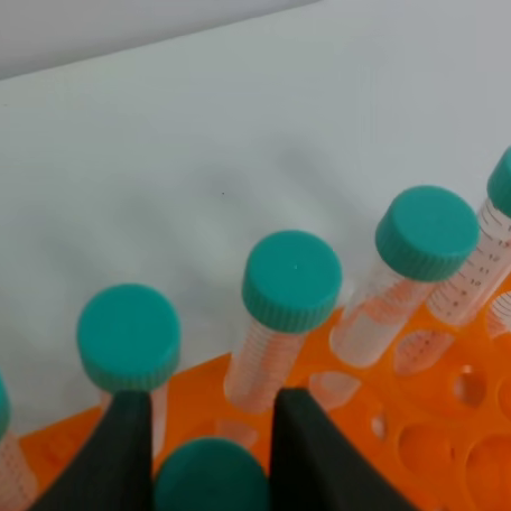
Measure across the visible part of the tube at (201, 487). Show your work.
Physical size ≈ 1.8 cm
Endpoints: (154, 487), (268, 487)
Size in pixels = 268 - 154 = 114 px
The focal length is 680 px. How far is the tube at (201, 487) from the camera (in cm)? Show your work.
Depth = focal length * physical size / size in pixels = 680 * 1.8 / 114 = 10.7 cm
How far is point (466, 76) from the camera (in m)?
0.34
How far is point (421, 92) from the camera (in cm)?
33.2
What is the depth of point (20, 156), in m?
0.29
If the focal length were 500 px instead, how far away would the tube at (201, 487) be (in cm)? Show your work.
Depth = focal length * physical size / size in pixels = 500 * 1.8 / 114 = 7.9 cm
